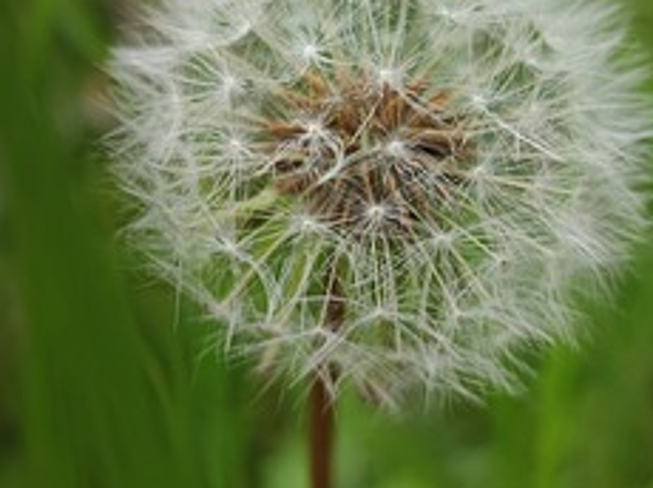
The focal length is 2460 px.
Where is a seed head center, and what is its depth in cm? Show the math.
Location: (364, 151)
Edge pixels: (265, 129), (461, 171)
Size in pixels = √((461 − 265)² + (171 − 129)²) = 200 px
Actual size ≈ 1.6 cm
Distance = focal length × actual size ÷ size in pixels = 2460 × 1.6 ÷ 200 = 19.7 cm
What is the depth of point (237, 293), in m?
0.199
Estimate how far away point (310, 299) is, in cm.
19.6
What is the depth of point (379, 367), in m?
0.198
